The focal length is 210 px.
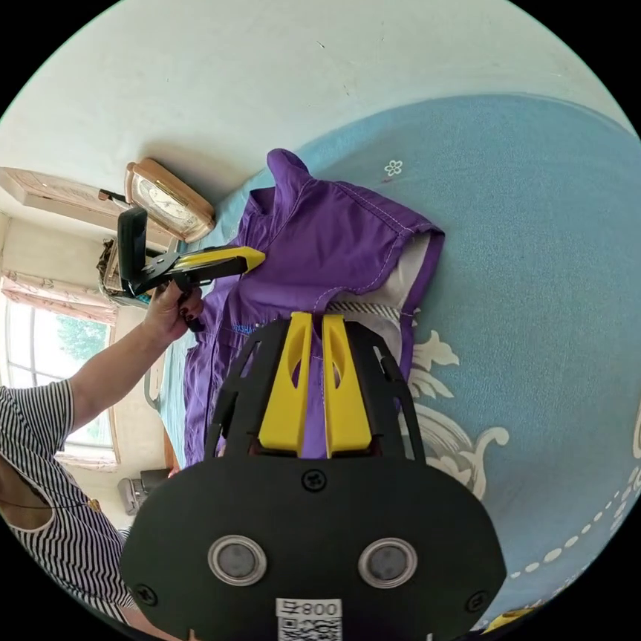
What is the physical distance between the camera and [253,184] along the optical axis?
1.280ft

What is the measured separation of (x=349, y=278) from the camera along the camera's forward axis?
169 millimetres

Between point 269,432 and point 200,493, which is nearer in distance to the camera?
point 200,493

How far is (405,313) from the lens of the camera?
0.479 feet

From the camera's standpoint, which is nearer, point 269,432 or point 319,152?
point 269,432

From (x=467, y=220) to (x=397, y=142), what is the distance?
131 mm

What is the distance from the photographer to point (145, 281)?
18.9cm

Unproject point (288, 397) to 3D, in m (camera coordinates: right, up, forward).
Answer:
(-0.012, -0.028, 0.073)

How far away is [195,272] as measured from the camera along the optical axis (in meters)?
0.203

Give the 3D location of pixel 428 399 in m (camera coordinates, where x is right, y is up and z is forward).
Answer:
(0.077, -0.056, 0.132)

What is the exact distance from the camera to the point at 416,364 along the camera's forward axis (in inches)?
5.59

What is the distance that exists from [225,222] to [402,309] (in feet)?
1.598

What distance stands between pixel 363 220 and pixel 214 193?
54.5cm

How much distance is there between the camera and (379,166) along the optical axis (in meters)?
0.185

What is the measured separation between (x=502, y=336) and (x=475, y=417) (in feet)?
0.183

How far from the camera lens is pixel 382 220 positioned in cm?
15.4

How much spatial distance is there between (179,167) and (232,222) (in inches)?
9.05

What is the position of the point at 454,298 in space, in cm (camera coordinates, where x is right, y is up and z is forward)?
(9.5, 1.5, 13.0)

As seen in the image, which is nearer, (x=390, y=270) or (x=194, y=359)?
(x=390, y=270)

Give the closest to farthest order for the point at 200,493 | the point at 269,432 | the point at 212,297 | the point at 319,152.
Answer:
the point at 200,493, the point at 269,432, the point at 319,152, the point at 212,297

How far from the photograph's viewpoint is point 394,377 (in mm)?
81

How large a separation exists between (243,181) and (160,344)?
0.420 metres

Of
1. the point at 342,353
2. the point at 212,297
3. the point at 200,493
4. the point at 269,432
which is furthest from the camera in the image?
the point at 212,297
